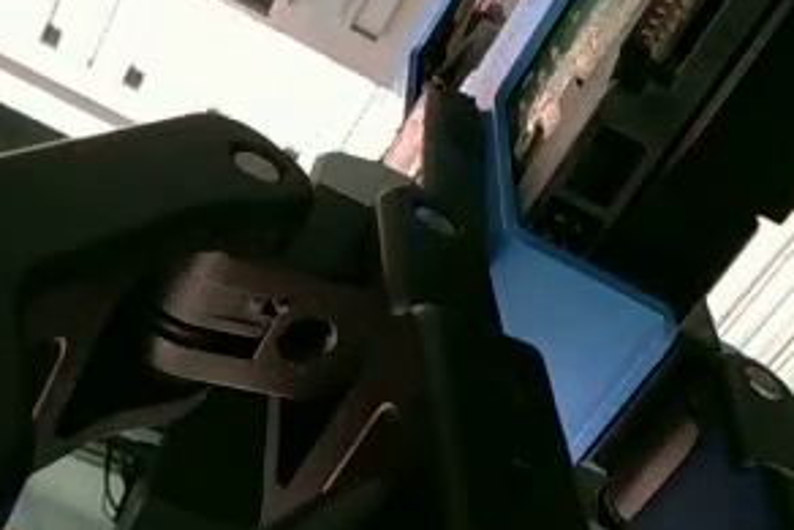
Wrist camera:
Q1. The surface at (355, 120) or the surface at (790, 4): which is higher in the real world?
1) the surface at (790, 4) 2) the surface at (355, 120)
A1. 1

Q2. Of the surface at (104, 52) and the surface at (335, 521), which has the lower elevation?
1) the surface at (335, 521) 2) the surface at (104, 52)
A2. 2

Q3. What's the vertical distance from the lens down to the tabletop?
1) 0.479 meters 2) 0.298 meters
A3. 1

